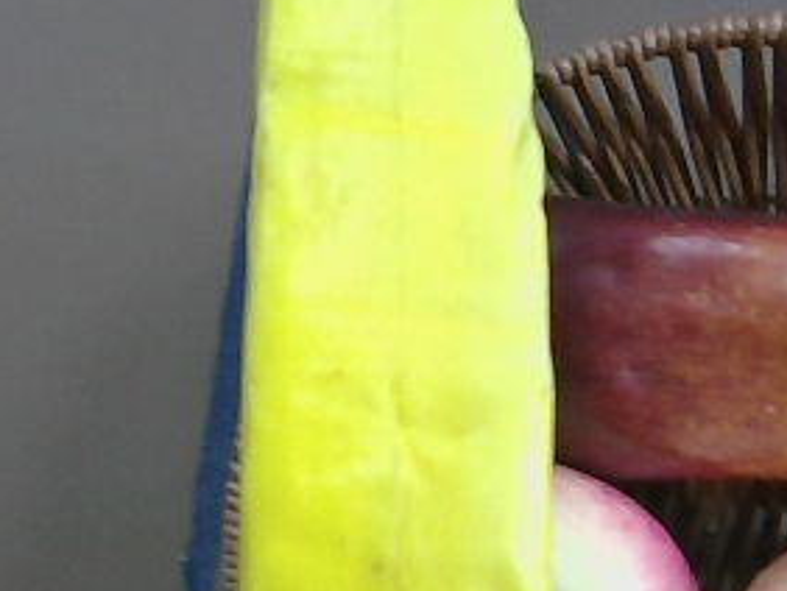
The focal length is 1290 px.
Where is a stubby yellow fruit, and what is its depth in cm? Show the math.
Location: (392, 575)
Opposite edges: (249, 324), (545, 324)
Apparent size = 545 - 249 = 296 px
Physical size ≈ 2.9 cm
Depth = focal length × physical size / apparent size = 1290 × 2.9 / 296 = 12.6 cm
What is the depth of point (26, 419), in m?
0.38
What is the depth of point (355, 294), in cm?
12.8
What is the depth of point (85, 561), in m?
0.36
